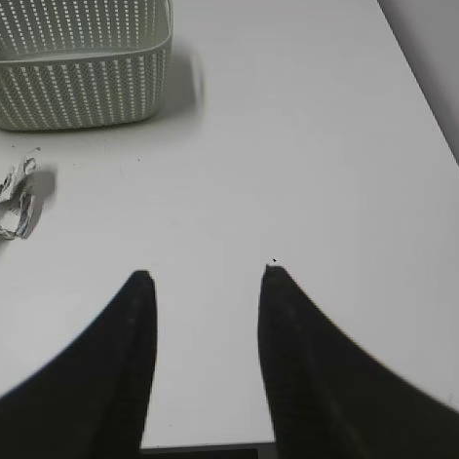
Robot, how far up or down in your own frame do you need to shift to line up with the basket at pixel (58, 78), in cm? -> 0.3 up
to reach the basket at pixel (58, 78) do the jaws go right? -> No.
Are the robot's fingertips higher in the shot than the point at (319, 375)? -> Yes.
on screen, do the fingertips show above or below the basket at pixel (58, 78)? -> Below.
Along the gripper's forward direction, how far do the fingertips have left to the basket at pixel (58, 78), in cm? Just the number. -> 32.4
